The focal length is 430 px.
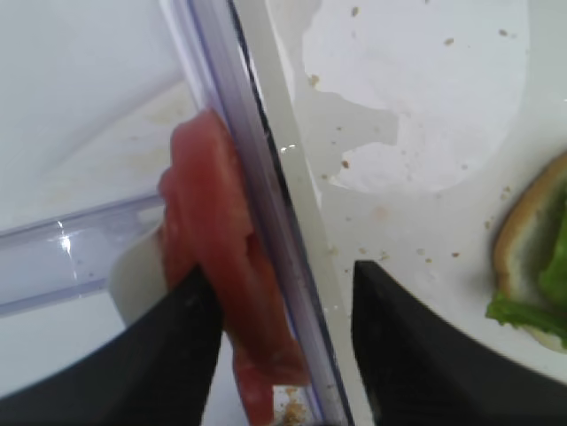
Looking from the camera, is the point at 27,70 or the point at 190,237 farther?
the point at 27,70

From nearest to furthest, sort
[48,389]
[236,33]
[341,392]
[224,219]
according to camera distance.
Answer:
[48,389]
[224,219]
[236,33]
[341,392]

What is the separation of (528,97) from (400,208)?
2.32 inches

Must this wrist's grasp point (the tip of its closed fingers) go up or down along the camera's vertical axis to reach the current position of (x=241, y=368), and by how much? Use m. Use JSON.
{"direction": "down", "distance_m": 0.022}

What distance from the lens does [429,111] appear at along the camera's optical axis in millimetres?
155

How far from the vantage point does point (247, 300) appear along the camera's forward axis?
0.110 m

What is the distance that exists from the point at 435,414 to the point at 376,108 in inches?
4.39

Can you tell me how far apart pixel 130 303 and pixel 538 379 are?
0.091 meters

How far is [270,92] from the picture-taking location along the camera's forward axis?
151 millimetres

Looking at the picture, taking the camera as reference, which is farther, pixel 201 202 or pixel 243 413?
pixel 243 413

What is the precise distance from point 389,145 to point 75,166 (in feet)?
0.377

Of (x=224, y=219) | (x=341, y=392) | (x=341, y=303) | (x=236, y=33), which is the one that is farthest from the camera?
(x=341, y=392)

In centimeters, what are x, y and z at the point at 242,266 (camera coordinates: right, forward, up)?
(-1.0, 10.7, -1.8)

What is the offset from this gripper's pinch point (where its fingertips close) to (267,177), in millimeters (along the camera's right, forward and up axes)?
(-8, 42, 34)

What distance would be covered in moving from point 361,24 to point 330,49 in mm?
13

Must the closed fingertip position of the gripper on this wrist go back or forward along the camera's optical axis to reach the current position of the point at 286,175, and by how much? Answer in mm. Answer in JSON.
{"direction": "forward", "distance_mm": 41}

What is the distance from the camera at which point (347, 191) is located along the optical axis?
0.166 m

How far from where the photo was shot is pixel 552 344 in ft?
0.598

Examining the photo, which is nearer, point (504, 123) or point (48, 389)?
point (48, 389)

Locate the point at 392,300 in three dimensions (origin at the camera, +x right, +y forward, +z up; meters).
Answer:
(0.023, 0.093, -0.023)

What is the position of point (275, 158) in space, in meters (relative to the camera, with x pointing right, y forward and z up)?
(-0.004, 0.160, 0.012)

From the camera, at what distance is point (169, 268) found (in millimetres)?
115

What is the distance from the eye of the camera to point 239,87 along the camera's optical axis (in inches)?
5.95

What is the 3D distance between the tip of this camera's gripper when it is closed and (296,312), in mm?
69

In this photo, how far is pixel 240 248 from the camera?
0.350 feet

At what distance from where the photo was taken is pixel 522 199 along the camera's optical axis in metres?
0.166

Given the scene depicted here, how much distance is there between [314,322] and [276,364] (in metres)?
0.072
